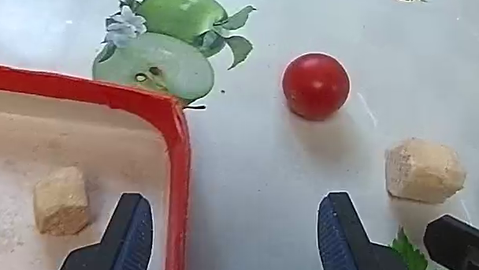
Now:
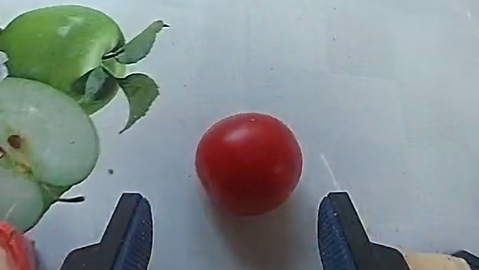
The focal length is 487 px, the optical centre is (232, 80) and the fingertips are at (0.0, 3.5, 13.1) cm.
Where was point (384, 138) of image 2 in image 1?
[401, 88]
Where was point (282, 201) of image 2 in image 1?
[336, 112]
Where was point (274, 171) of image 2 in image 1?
[332, 89]
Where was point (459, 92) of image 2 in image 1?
[452, 67]
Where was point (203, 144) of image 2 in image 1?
[288, 69]
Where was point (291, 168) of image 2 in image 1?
[342, 92]
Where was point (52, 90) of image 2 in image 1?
[179, 41]
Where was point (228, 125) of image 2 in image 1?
[304, 58]
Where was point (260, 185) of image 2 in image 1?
[323, 97]
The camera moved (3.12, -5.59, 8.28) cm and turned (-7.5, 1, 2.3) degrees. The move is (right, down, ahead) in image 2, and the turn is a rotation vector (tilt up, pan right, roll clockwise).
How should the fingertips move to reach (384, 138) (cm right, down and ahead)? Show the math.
In image 1: (401, 88)
Lens distortion: small
Without the rotation = (401, 88) rotated by (7.5, -1, -2.3) degrees = (392, 18)
Shift in y = 18 - 138 = -120 px
Pixels from centre = 18 - 80 = -62 px
Depth = (focal length * move down - pixels from centre * move ahead) / shift = (487 * (-5.59) - (-62) * 8.28) / (-120) = (-2722.33 - (-513.36)) / (-120) = -2208.97 / (-120) = 18.4 cm
Right of the camera ≈ 5.9 cm
Down from the camera ≈ 2.3 cm
Offset = (right, down, depth) - fingertips = (5.9, 2.3, 18.4) - (0.0, 3.5, 13.1) = (5.9, -1.2, 5.3) cm
Between the fingers? no
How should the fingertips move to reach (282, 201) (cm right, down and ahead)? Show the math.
In image 1: (336, 112)
Lens distortion: small
Without the rotation = (336, 112) rotated by (7.5, -1, -2.3) degrees = (327, 44)
Shift in y = 44 - 201 = -157 px
Pixels from centre = 44 - 80 = -36 px
Depth = (focal length * move down - pixels from centre * move ahead) / shift = (487 * (-5.59) - (-36) * 8.28) / (-157) = (-2722.33 - (-298.08)) / (-157) = -2424.25 / (-157) = 15.4 cm
Right of the camera = (x - centre x) * depth / focal length = (282 - 232) * 15.4 / 487 = 1.6 cm
Down from the camera = (y - centre y) * depth / focal length = (201 - 80) * 15.4 / 487 = 3.8 cm
Offset = (right, down, depth) - fingertips = (1.6, 3.8, 15.4) - (0.0, 3.5, 13.1) = (1.6, 0.3, 2.3) cm
Between the fingers? no
